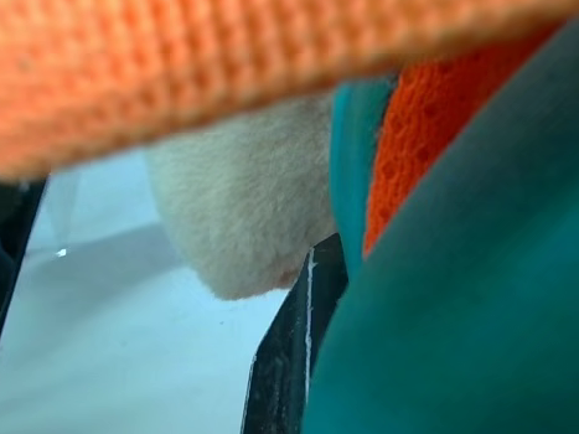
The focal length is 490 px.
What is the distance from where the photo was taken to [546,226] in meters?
0.052

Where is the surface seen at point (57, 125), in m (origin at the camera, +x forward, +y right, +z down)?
(0.046, -0.021, -0.008)

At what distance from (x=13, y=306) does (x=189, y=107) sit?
36.4 centimetres

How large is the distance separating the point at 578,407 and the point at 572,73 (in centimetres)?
3.6

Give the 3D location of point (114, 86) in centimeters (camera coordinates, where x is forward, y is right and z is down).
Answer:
(4.5, -1.6, -1.2)

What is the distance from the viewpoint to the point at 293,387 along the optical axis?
6.6 centimetres

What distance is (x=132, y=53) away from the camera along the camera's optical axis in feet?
0.144

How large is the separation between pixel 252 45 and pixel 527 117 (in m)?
0.032

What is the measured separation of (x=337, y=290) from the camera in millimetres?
72

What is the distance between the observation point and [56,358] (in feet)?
1.031

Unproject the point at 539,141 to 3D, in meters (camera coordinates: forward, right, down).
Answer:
(0.052, 0.028, -0.008)

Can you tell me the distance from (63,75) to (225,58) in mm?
15

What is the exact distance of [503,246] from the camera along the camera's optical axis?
0.054m

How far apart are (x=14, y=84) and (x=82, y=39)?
0.011 m

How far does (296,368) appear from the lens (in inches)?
2.62

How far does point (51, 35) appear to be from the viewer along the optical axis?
0.046 metres

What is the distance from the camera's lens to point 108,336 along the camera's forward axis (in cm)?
32.0
